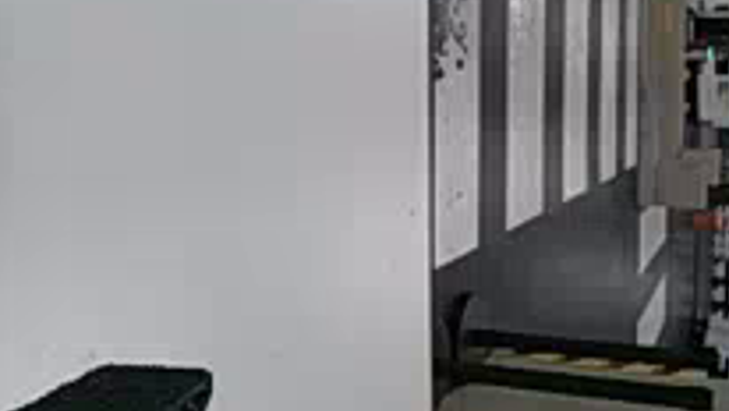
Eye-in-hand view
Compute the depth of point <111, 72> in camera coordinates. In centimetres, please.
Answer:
About 33.8 centimetres
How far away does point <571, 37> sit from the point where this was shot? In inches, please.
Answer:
About 156.0 inches
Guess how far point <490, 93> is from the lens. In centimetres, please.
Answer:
About 290.1 centimetres
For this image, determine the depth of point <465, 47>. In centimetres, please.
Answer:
About 265.3 centimetres
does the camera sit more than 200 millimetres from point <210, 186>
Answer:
Yes
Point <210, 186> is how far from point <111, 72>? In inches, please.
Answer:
About 3.2 inches
